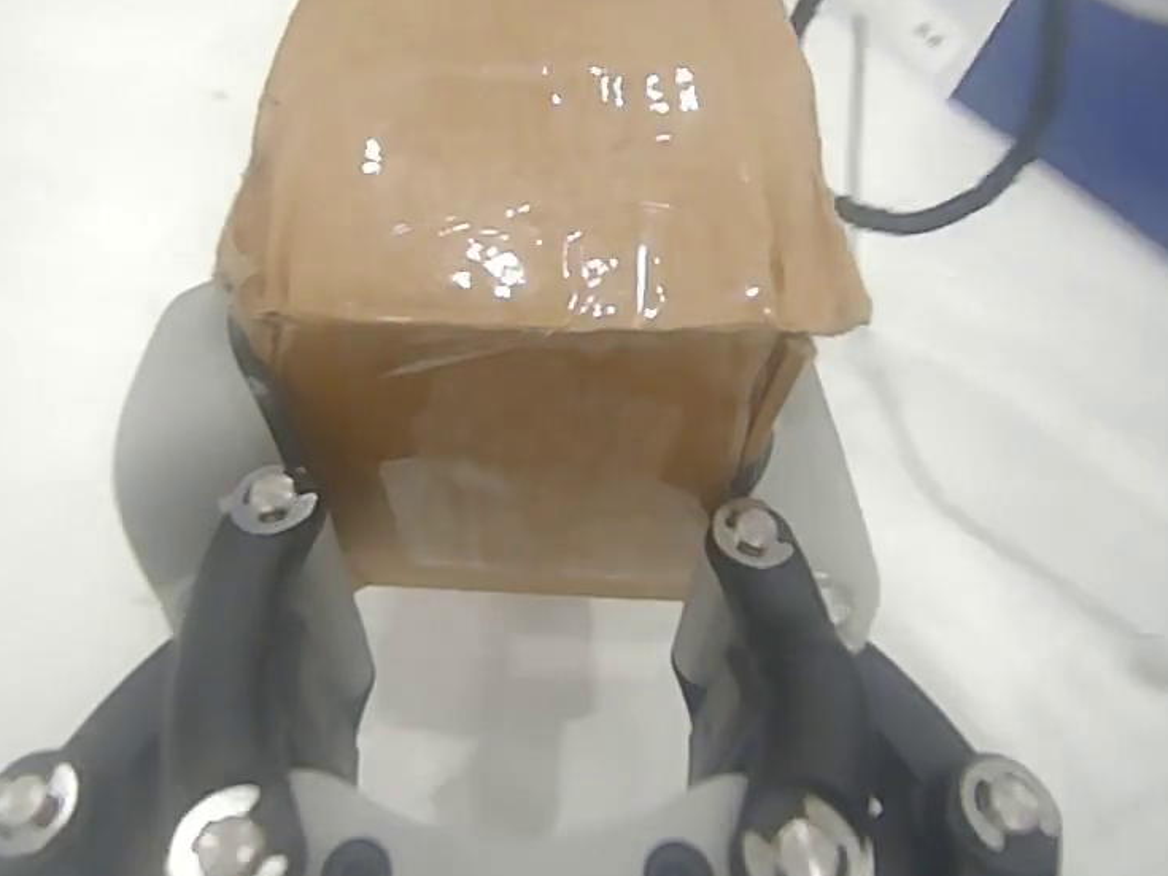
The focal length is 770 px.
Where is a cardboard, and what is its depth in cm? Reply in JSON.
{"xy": [536, 256], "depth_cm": 9.2}
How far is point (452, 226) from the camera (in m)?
0.09
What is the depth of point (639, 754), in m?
0.18
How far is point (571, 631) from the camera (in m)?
0.20
